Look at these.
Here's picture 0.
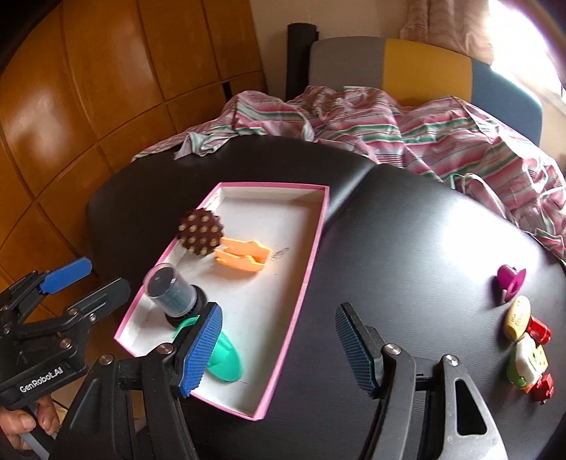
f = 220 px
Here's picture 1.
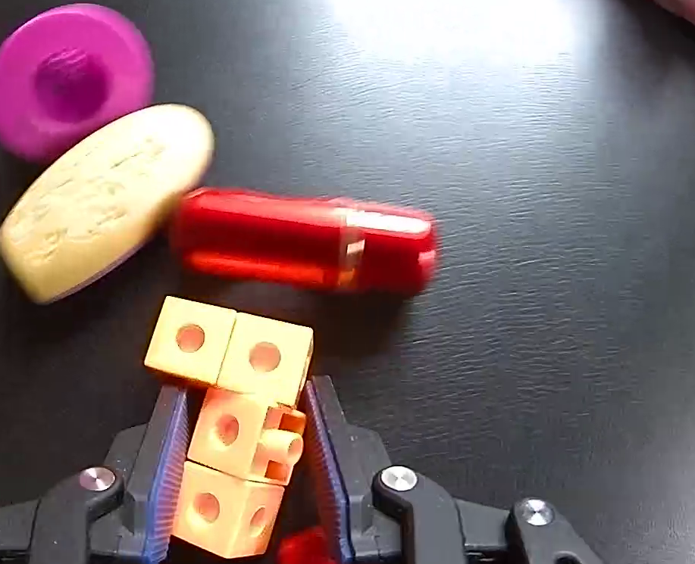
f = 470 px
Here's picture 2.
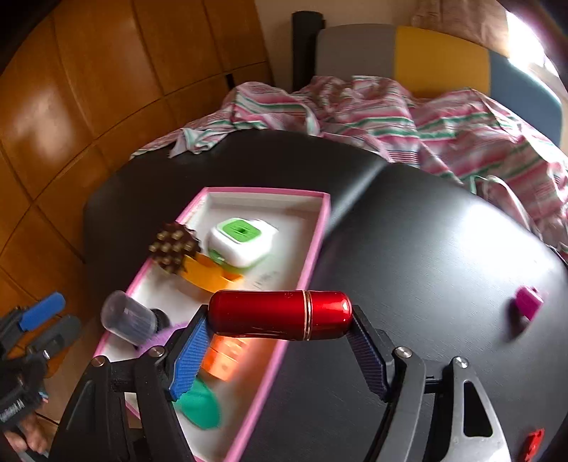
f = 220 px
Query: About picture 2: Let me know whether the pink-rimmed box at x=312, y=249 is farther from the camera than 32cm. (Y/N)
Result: N.
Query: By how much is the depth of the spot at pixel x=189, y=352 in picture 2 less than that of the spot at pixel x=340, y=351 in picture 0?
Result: 11.3cm.
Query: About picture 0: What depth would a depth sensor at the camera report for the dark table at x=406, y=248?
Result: 25.9cm.
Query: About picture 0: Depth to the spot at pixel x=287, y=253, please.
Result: 27.2cm.
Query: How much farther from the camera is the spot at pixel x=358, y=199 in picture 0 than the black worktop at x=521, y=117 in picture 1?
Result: 16.1cm.
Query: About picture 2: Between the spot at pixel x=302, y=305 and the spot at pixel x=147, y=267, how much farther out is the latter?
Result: 13.9cm.
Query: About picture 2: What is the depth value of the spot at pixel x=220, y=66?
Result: 85.6cm.
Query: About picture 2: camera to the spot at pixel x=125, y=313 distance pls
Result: 15.4cm.
